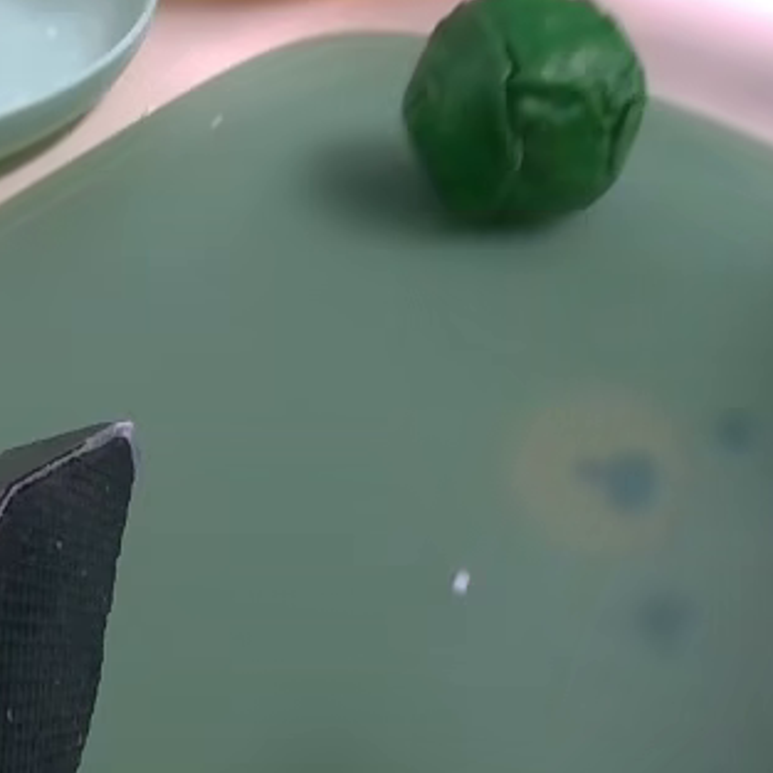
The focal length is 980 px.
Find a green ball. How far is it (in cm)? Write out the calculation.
Position in the image: (527, 85)
Edges: (403, 104), (643, 104)
Size in the image = 643 − 403 = 240 px
Real size ≈ 5.7 cm
Depth = focal length × real size ÷ size in the image = 980 × 5.7 ÷ 240 = 23.3 cm
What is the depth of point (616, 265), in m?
0.245
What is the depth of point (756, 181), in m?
0.286
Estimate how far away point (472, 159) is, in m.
0.229
